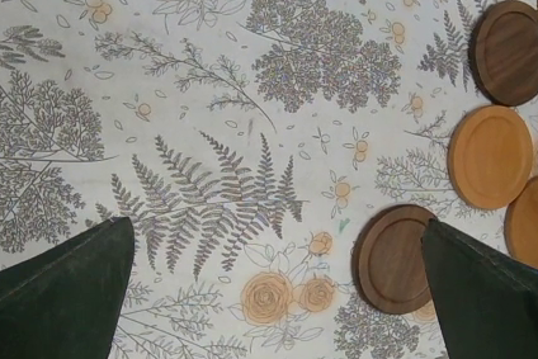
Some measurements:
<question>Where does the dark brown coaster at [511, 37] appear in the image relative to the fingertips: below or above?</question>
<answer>Above.</answer>
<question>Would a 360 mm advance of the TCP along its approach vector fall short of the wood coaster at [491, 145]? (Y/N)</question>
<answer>N.</answer>
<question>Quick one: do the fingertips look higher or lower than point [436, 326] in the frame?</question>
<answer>Higher.</answer>
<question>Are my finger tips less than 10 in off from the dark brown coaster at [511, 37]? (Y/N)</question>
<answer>N.</answer>
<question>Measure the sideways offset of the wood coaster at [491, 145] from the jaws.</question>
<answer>Right by 17.8 cm.</answer>
